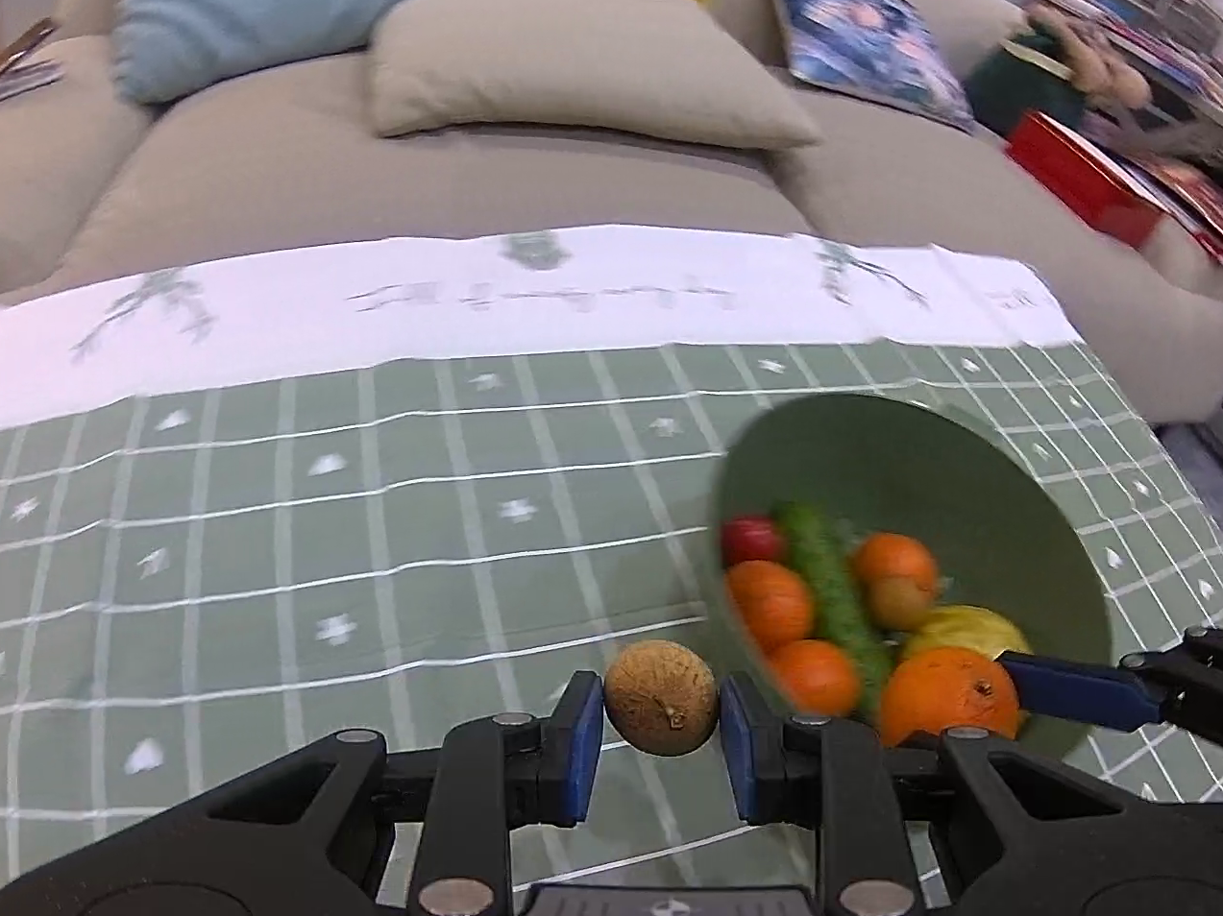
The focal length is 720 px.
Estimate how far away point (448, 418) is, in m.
0.380
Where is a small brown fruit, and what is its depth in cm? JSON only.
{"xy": [663, 708], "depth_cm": 14.8}
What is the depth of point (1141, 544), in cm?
45.0
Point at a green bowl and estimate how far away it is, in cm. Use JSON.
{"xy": [882, 465], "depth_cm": 36.1}
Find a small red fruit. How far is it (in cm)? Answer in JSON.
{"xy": [748, 539], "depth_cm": 32.2}
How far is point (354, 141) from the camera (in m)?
0.556
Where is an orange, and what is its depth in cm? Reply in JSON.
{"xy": [951, 686], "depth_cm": 18.7}
